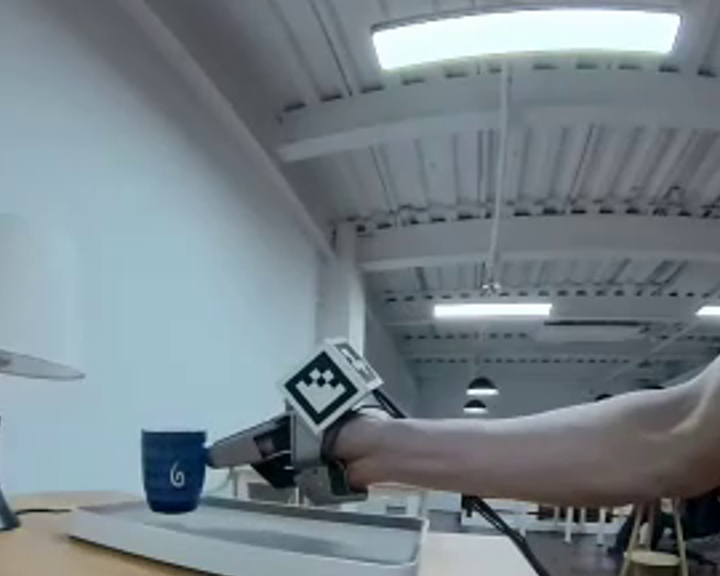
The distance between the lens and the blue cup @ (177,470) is 0.36 meters.
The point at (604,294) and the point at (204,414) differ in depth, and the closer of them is the point at (204,414).
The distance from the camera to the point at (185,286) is 1.73 meters.
